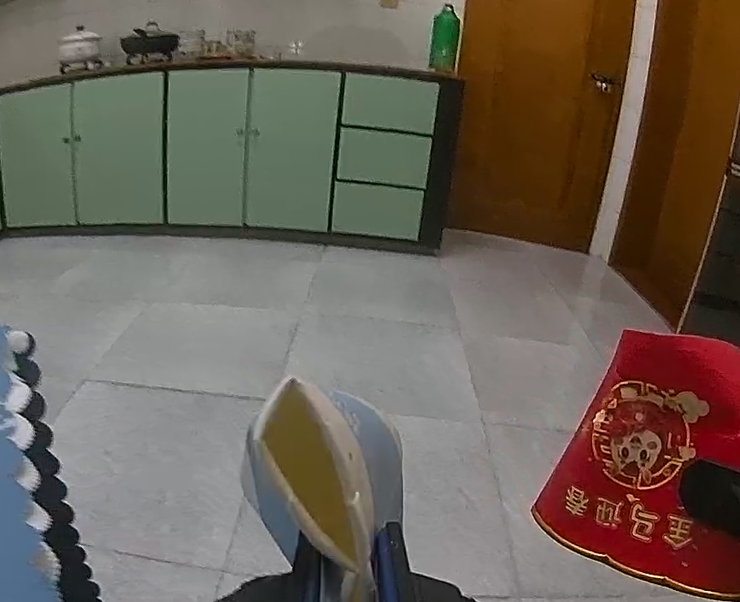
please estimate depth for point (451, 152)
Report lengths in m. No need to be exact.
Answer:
2.01 m from the camera.
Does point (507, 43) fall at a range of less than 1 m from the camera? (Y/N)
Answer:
N
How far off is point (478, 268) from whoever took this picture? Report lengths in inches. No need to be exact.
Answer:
Depth: 84 in.
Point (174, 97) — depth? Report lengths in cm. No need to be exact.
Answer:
It's about 193 cm away.
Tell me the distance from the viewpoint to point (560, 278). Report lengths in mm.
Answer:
That's 2204 mm.
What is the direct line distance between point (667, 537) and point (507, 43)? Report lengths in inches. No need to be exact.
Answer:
About 103 in apart.
